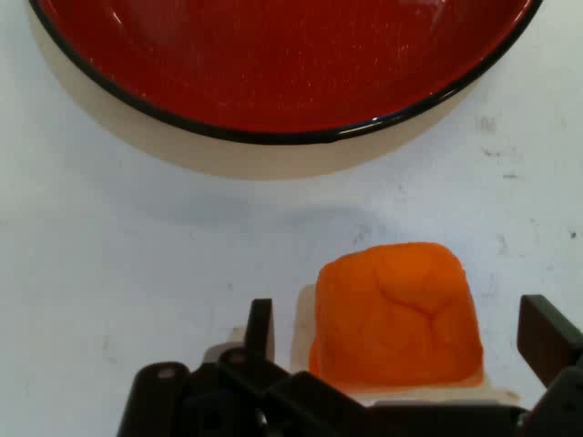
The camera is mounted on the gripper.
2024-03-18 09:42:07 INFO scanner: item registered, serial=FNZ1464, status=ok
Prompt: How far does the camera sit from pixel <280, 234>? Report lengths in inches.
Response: 9.8 inches

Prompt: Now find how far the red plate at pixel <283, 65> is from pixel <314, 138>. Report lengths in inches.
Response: 2.3 inches

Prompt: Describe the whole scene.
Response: A glossy red dish with a black rim sits at the top of a white, slightly scuffed surface, partly out of view. Below it is a soft-looking orange block with rounded edges and creases. Black gripper fingers reach in from the bottom, on either side of the block.

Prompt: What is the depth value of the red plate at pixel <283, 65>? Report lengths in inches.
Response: 10.5 inches

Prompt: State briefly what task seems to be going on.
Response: Picking up the orange block

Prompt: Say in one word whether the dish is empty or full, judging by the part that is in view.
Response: Empty

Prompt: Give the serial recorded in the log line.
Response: The serial recorded is FNZ1464.

